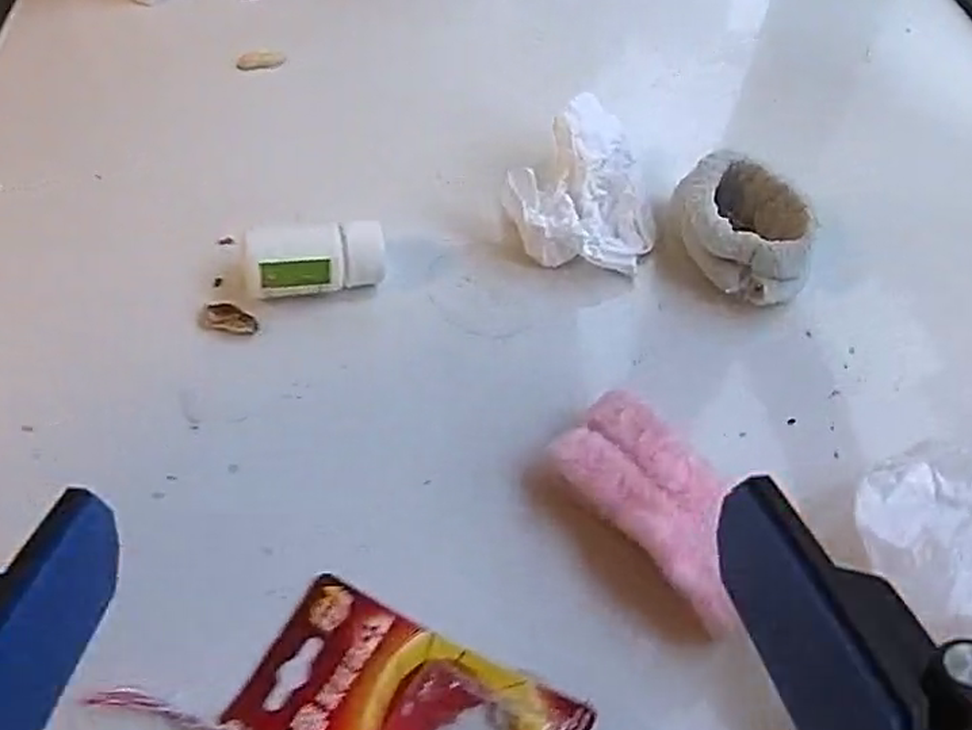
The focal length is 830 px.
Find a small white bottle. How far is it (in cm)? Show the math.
Location: (290, 256)
Edges: (244, 264), (385, 250)
Apparent size = sqrt((385 - 244)^2 + (264 - 250)^2) = 142 px
Actual size: about 6.3 cm
Distance from the camera = focal length * actual size / apparent size = 830 * 6.3 / 142 = 36.8 cm
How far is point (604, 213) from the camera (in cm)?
40.1
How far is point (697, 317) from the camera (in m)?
0.381
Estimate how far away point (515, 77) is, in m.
0.489
